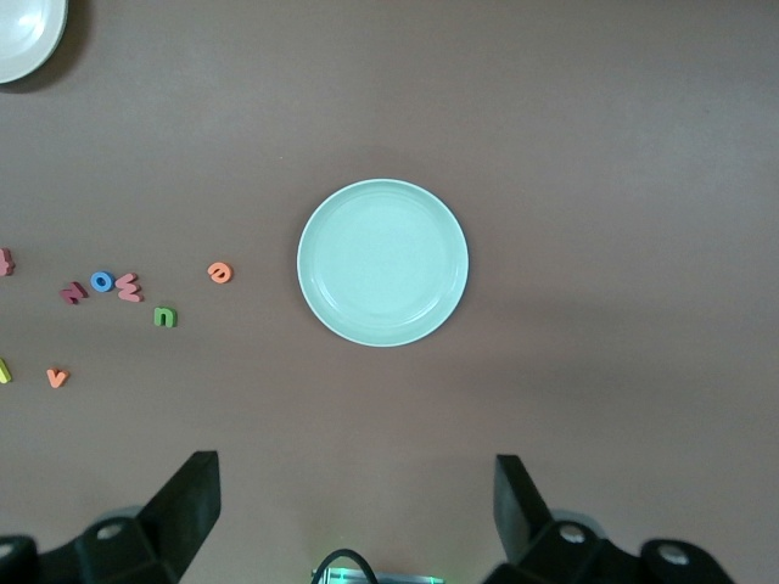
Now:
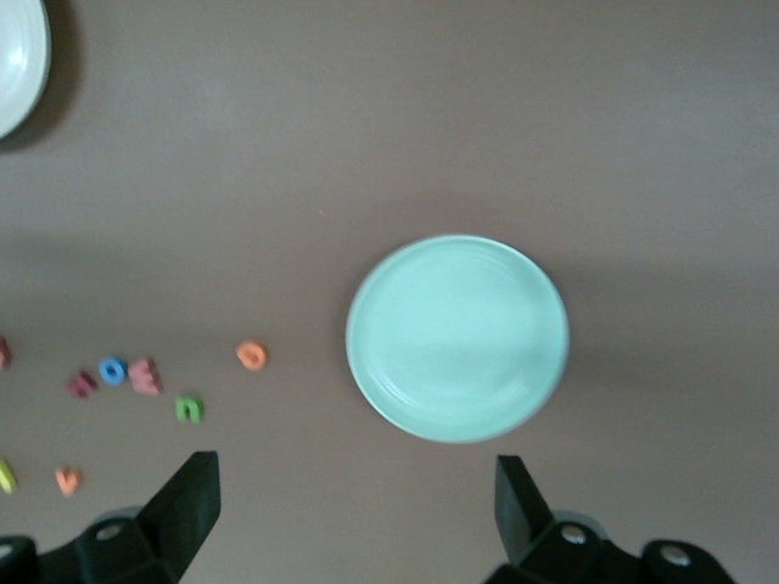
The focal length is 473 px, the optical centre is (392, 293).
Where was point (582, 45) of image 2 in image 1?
[486, 39]
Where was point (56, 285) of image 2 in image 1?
[58, 206]
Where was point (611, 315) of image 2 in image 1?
[505, 251]
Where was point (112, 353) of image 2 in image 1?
[103, 267]
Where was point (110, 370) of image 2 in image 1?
[100, 281]
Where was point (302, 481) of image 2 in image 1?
[257, 381]
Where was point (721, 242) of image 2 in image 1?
[587, 197]
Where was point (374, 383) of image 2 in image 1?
[318, 297]
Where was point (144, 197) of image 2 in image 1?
[137, 136]
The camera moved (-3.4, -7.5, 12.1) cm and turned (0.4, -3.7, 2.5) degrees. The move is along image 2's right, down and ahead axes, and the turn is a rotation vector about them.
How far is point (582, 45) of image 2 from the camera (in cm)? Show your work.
Match in image 1: (486, 39)
Lens distortion: small
With the camera's turn undone = (486, 39) rotated by (-0.4, 3.7, -2.5) degrees = (506, 35)
Disparity in x = 506 − 582 = -76 px
Pixels from centre = 506 − 392 = 114 px
Depth = (focal length × move right − pixels from centre × move ahead) / disparity = (473 × (-3.4) − 114 × 12.1) / (-76) = (-1608.2 − 1379.4) / (-76) = -2987.6 / (-76) = 39.3 cm
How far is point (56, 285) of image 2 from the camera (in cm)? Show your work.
Match in image 1: (58, 206)
Lens distortion: small
With the camera's turn undone = (58, 206) rotated by (-0.4, 3.7, -2.5) degrees = (99, 226)
Disparity in y = 226 − 285 = -59 px
Pixels from centre = 226 − 293 = -67 px
Depth = (focal length × move down − pixels from centre × move ahead) / disparity = (473 × (-7.5) − (-67) × 12.1) / (-59) = (-3547.5 − (-810.7)) / (-59) = -2736.8 / (-59) = 46.4 cm
